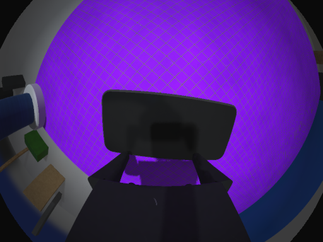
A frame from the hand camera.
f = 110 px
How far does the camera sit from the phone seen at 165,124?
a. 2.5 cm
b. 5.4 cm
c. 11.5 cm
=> c
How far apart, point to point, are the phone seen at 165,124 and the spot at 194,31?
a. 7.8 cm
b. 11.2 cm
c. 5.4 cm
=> b
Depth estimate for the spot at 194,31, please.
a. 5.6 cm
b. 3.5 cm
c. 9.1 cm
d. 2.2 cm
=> c
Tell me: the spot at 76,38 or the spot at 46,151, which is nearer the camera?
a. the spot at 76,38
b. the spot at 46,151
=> a
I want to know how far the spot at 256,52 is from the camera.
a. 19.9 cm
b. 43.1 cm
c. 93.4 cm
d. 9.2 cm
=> d
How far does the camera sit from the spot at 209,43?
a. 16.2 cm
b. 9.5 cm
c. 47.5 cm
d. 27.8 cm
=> b
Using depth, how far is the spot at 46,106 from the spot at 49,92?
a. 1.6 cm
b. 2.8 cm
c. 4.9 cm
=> b
